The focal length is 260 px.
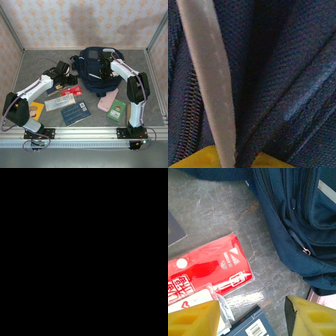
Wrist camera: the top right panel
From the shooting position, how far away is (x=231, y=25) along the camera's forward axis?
0.263 ft

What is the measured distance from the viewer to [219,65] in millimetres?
69

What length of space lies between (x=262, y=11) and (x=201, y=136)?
48 mm

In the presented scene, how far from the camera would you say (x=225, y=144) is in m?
0.072

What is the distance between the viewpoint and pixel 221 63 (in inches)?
2.72

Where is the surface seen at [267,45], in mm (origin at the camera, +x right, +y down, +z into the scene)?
(5, -13, 86)

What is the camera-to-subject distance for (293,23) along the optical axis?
80 millimetres

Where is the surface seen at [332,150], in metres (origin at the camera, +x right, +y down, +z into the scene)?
(0.031, 0.025, 0.104)

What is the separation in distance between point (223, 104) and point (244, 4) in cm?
3.1

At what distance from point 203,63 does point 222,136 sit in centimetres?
2.1

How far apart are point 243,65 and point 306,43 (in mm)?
22

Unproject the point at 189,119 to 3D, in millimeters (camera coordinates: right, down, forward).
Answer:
(-22, 12, 92)

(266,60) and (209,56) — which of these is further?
(266,60)

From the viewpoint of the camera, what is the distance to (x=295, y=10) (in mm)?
80

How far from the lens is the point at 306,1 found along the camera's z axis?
7.7 cm

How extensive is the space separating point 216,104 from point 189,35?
0.067 feet

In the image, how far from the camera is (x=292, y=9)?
3.21 inches

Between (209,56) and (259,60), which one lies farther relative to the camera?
(259,60)

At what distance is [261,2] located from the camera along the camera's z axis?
0.270 ft
